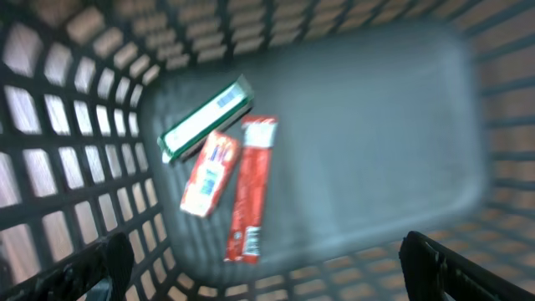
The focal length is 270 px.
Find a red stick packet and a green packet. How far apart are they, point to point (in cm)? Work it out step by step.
Red stick packet: at (259, 124), depth: about 27.8 cm
Green packet: at (229, 104), depth: about 25.4 cm
Offset in the image plane: about 3.2 cm
Depth offset = 27.8 - 25.4 = 2.4 cm
Distance = sqrt(offset in the image plane^2 + depth offset^2) = sqrt(3.2^2 + 2.4^2) = 4.0 cm
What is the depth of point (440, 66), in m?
0.298
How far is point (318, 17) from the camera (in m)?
0.243
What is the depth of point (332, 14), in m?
0.244
